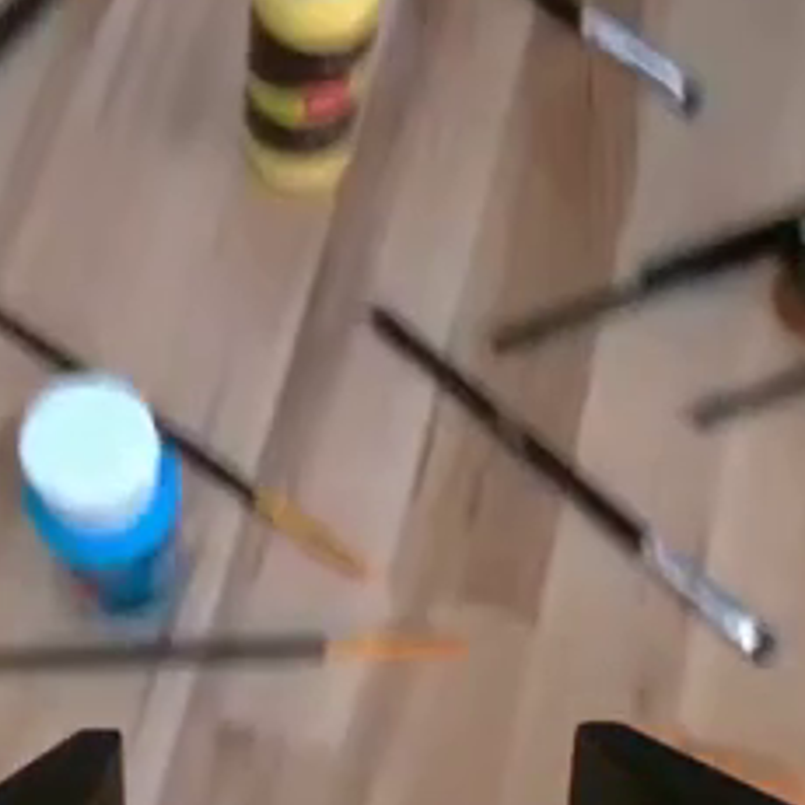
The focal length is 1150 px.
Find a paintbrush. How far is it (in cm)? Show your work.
Position in the image: (722, 610)
Edges: (377, 309), (772, 655)
Size in the image = √((772 - 377)² + (655 - 309)²) = 525 px
Physical size ≈ 15.0 cm
Depth = focal length · physical size / size in the image = 1150 · 15.0 / 525 = 32.9 cm
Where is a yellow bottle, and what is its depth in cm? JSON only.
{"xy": [344, 5], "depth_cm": 27.8}
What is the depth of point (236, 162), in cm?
34.8
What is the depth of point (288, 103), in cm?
31.1
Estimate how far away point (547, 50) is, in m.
0.365
